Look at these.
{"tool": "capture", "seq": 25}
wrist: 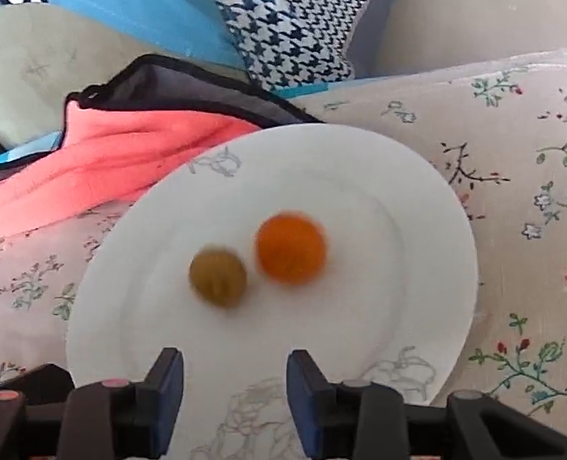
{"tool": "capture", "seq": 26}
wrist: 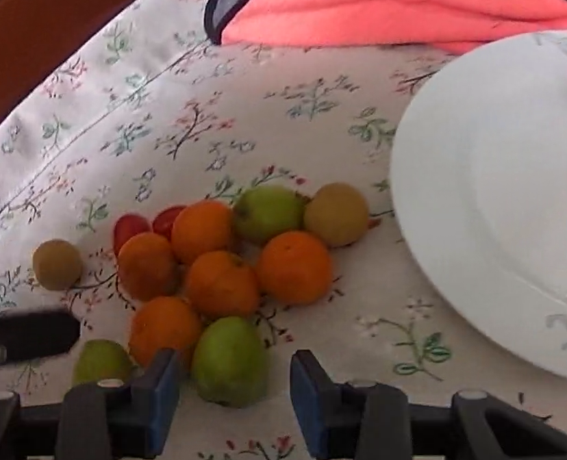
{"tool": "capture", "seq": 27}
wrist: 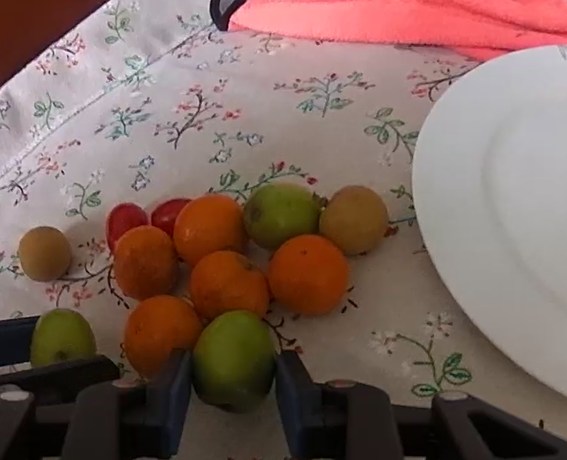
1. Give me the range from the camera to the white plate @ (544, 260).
~0.182 meters
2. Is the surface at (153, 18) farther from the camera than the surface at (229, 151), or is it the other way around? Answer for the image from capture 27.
the surface at (153, 18)
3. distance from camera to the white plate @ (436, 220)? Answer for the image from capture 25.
~0.222 meters
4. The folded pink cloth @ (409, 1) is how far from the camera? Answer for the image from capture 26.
~0.299 meters
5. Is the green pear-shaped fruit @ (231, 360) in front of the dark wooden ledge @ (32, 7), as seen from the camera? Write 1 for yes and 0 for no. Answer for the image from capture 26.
1
